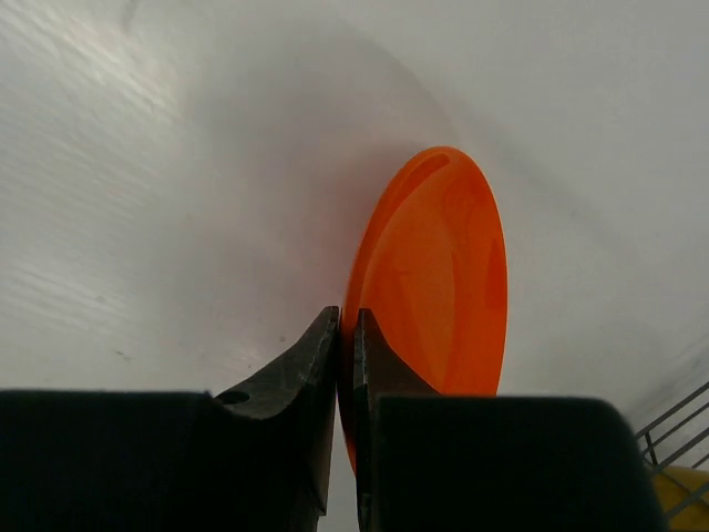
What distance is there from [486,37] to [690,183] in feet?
0.58

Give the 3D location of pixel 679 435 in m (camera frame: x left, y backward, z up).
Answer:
(-0.266, -0.363, -0.145)

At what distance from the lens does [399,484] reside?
0.03 metres

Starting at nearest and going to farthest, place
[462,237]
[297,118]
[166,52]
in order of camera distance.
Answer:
[166,52]
[297,118]
[462,237]

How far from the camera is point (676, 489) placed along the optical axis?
29.2 centimetres

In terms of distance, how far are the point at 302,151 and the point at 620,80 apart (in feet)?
0.60

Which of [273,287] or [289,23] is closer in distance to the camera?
[289,23]

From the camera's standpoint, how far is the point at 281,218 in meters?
0.21

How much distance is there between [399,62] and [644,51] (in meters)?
0.15

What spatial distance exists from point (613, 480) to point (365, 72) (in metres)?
0.20

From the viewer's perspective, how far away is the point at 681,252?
29.8cm

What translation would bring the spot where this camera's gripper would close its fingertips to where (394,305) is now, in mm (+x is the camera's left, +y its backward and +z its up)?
(-21, -64, -2)

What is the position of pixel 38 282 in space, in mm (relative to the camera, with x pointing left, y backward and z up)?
(139, -184, -8)

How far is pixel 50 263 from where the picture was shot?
0.18m

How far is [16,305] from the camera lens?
0.602 ft

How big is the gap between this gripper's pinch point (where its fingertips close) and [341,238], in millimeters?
76

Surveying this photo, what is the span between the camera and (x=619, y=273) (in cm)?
28.6

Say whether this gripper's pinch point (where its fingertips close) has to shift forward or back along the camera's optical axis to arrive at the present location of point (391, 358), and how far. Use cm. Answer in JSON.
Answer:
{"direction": "back", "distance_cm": 5.2}

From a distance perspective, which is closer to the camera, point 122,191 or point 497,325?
point 122,191

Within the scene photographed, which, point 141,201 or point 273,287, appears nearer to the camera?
point 141,201

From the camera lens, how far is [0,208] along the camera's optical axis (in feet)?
0.56

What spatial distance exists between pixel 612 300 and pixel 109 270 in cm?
29.9

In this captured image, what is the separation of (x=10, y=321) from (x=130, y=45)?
12.7 centimetres

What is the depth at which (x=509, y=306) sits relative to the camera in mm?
266

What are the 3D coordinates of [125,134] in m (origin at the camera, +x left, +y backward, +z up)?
(0.097, -0.176, 0.052)

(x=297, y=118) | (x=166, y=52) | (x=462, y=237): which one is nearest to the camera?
(x=166, y=52)

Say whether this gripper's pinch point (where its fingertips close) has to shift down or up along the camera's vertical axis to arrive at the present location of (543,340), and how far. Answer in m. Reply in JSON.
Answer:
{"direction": "down", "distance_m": 0.032}
